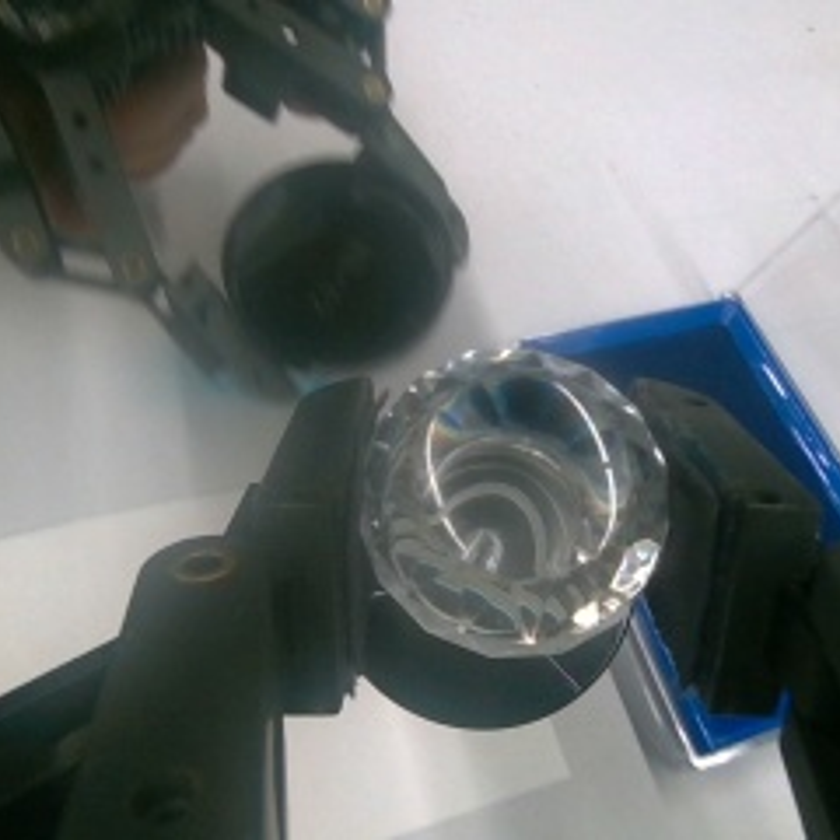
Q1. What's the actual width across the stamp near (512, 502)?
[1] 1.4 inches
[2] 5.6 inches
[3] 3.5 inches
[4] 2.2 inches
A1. 1

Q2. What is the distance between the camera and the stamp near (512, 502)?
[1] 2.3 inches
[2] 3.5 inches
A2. 2

